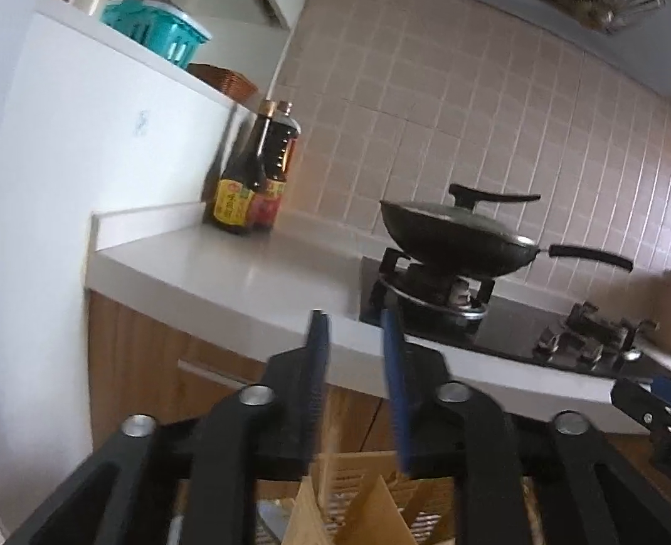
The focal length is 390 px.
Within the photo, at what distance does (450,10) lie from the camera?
813 millimetres

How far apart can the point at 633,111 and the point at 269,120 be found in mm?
1040

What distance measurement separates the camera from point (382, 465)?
197mm

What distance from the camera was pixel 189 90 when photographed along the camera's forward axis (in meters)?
0.513

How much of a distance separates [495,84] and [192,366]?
935 millimetres

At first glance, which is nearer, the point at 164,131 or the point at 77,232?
the point at 77,232

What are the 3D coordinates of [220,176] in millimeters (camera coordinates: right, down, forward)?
(-249, -200, 783)

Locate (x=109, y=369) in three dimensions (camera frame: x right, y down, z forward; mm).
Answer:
(-311, 142, 456)

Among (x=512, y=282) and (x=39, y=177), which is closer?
(x=39, y=177)

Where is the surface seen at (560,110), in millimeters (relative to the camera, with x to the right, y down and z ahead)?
(613, -426, 850)

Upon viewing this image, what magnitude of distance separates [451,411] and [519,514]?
3.1cm

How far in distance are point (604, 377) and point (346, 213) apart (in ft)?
2.282

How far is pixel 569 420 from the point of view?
0.243 ft

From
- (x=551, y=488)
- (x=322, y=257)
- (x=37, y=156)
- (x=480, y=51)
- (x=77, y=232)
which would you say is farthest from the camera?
(x=480, y=51)

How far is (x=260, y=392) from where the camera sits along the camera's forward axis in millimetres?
88

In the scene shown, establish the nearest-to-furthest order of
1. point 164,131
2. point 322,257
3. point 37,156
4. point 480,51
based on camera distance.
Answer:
point 37,156 → point 164,131 → point 322,257 → point 480,51

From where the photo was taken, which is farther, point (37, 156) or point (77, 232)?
point (77, 232)

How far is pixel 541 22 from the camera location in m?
0.768

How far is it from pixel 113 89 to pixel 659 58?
1243 mm

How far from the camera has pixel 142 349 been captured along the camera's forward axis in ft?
1.440

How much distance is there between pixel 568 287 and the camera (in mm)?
960

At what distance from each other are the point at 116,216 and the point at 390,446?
17.77 inches

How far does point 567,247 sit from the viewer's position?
60.2 centimetres
